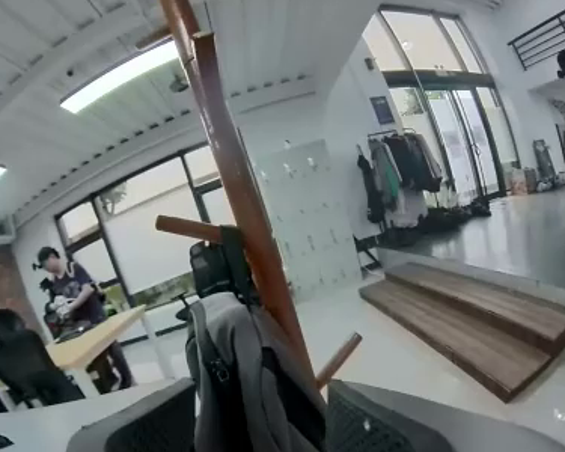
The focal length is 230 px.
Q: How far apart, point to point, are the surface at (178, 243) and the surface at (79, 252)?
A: 198 centimeters
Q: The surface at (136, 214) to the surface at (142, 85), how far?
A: 201 centimeters
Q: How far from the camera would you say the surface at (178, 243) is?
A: 335 centimeters
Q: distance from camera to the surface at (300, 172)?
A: 282 centimeters
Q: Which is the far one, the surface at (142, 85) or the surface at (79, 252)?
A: the surface at (79, 252)
